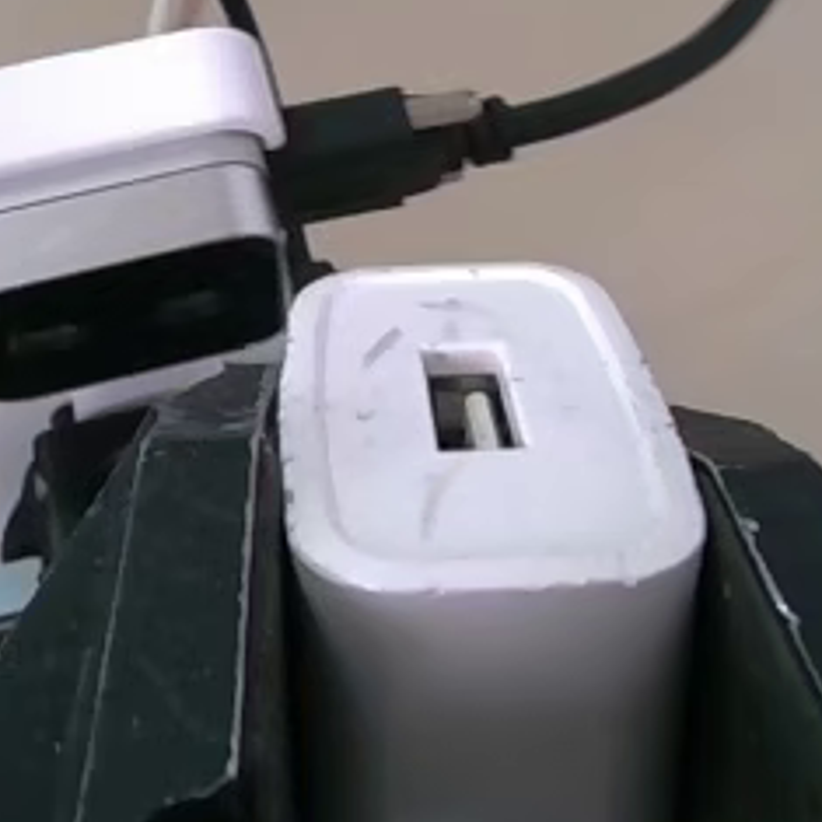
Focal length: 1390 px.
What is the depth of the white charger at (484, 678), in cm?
7.4
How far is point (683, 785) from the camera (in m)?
0.08
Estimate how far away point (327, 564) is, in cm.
7.0
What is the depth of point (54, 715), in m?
0.06
